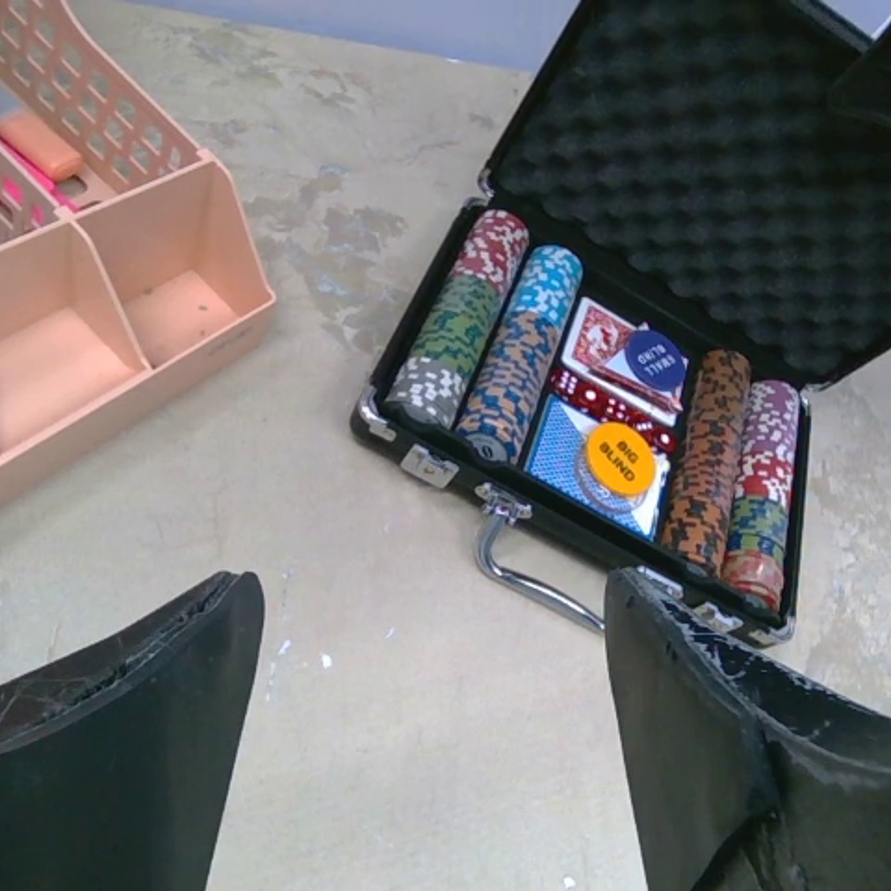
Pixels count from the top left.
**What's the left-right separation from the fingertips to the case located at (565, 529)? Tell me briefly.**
6.1 cm to the right, roughly.

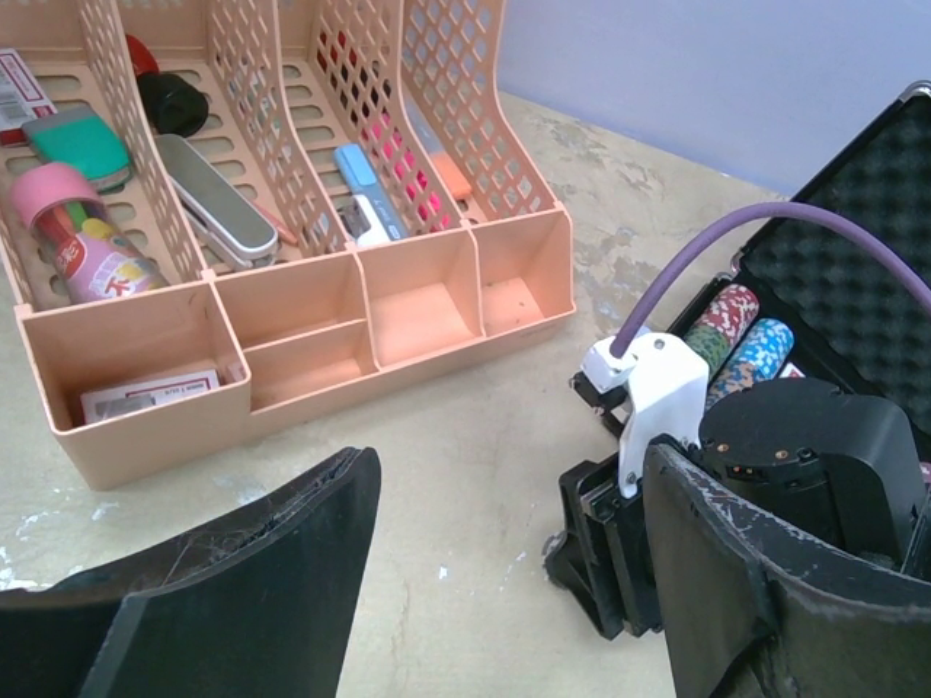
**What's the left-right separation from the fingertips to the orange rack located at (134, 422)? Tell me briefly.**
18.3 cm to the left, roughly.

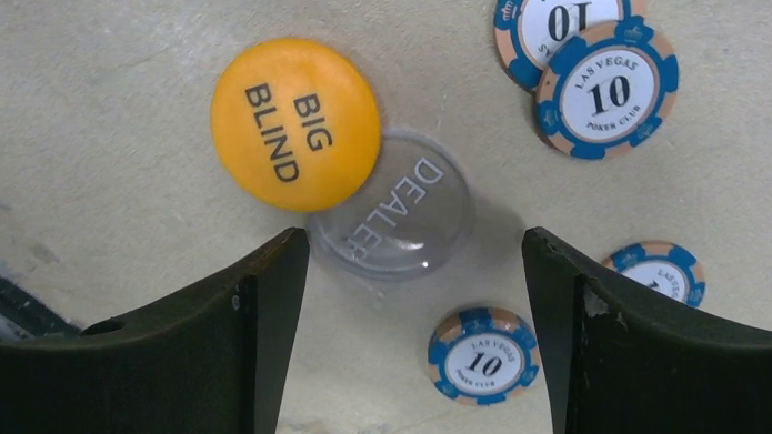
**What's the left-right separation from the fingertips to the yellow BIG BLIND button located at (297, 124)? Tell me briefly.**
3.2 cm to the left, roughly.

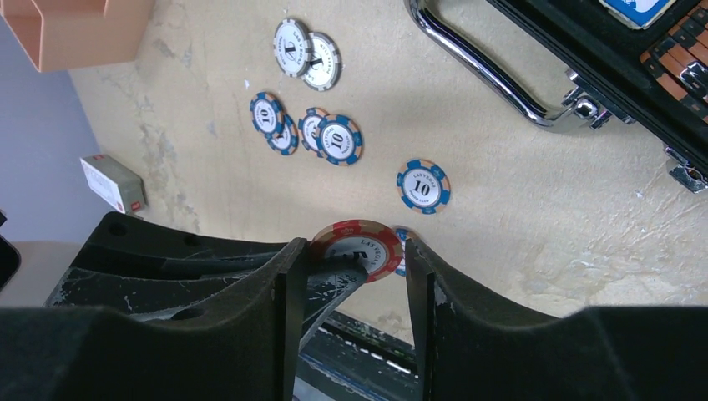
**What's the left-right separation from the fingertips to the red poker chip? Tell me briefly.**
0.1 cm to the right, roughly.

